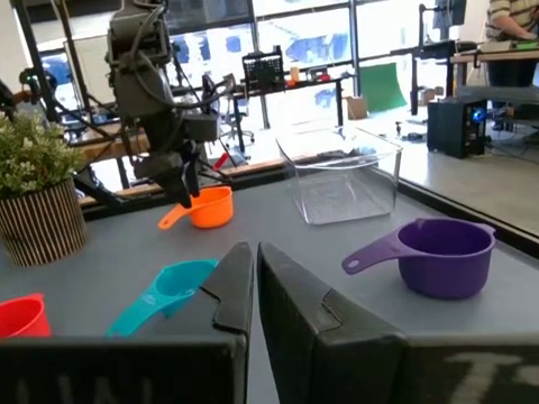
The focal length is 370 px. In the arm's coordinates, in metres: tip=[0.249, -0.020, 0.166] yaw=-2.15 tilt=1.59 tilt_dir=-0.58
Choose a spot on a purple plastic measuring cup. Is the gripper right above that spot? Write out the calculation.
Purple plastic measuring cup: pixel (434, 240)
Spot straight below the gripper: below the image
Offset right in the image: about 0.190 m
Offset up in the image: about 0.261 m
Image right, in the arm's axes = (cos(yaw), sin(yaw)) = (cos(-2.15), sin(-2.15)) = (-0.547, -0.837)
Image up, in the arm's axes = (-sin(yaw), cos(yaw)) = (0.837, -0.547)
Move = offset right * image right + offset up * image up = 0.190 * (-0.547, -0.837) + 0.261 * (0.837, -0.547) = (0.115, -0.302) m
Target = tip + move = (0.249, -0.020) + (0.115, -0.302) = (0.364, -0.322) m
Distance to move = sqrt(0.115^2 + (-0.302)^2) = 0.323 m
Lined up (within 0.02 m)? 0.323 >= 0.02, so no
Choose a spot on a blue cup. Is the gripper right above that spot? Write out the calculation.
Blue cup: pixel (174, 286)
Spot straight below the gripper: below the image
Offset right in the image: about -0.090 m
Offset up in the image: about 0.241 m
Image right, in the arm's axes = (cos(yaw), sin(yaw)) = (cos(-2.15), sin(-2.15)) = (-0.547, -0.837)
Image up, in the arm's axes = (-sin(yaw), cos(yaw)) = (0.837, -0.547)
Move = offset right * image right + offset up * image up = -0.090 * (-0.547, -0.837) + 0.241 * (0.837, -0.547) = (0.251, -0.056) m
Target = tip + move = (0.249, -0.020) + (0.251, -0.056) = (0.500, -0.076) m
Distance to move = sqrt(0.251^2 + (-0.056)^2) = 0.257 m
Lined up (within 0.02 m)? 0.257 >= 0.02, so no
